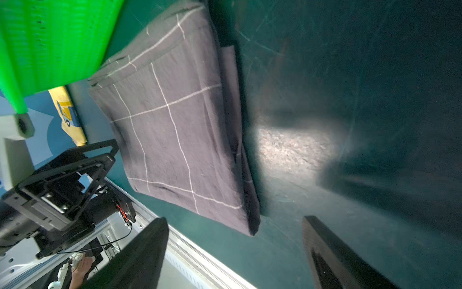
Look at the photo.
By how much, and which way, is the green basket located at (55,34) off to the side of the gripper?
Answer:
17 centimetres left.
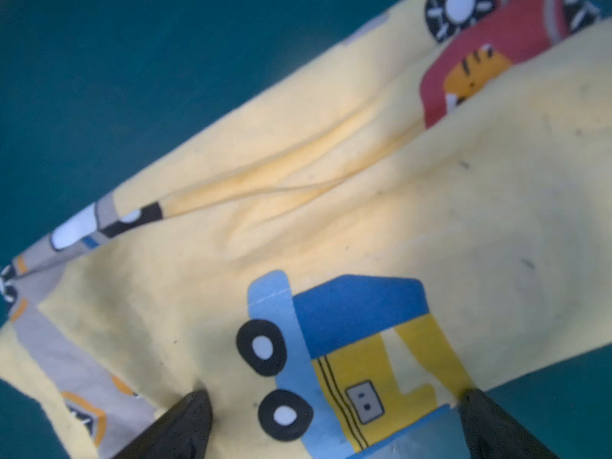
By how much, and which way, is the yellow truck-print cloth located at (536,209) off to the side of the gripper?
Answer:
6 centimetres right.
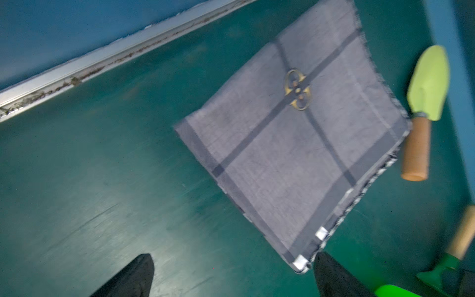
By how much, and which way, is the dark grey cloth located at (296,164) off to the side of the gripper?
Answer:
7 centimetres right.
